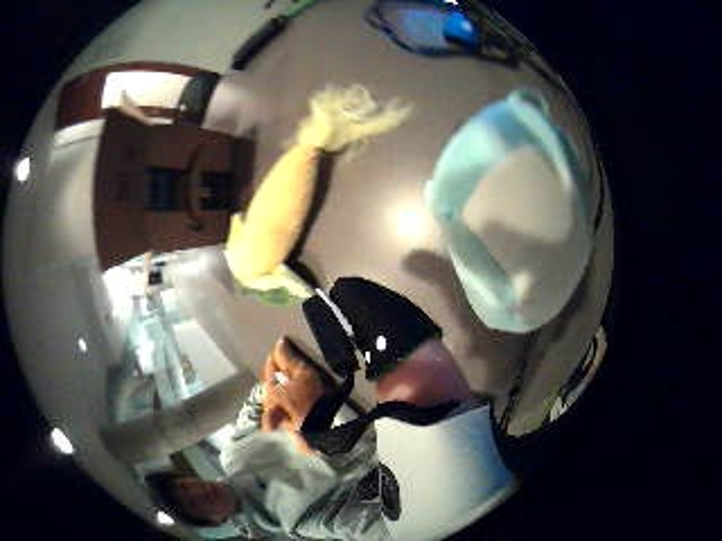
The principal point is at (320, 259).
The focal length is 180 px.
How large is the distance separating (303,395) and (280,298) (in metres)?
0.12

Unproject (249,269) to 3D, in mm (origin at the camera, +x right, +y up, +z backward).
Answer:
(-75, -12, -177)

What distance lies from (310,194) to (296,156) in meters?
0.04

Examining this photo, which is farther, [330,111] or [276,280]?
[276,280]

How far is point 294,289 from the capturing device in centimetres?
17.2

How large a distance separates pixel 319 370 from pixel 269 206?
21.4 centimetres

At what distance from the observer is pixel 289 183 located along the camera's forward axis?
0.464 feet

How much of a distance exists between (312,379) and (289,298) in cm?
10.2

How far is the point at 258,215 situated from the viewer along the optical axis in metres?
0.16

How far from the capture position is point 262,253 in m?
0.17

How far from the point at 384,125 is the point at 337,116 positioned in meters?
0.04

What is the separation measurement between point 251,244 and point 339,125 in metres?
0.14

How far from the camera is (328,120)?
0.408ft

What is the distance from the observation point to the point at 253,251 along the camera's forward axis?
0.17 meters

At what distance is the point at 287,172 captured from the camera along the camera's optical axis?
139 millimetres

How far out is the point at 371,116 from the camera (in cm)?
11.4

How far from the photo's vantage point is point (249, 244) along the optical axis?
0.17 m

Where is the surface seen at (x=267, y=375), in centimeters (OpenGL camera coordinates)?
(-7.5, -16.7, -21.3)

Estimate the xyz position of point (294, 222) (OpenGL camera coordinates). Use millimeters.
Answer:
(-24, 34, -159)
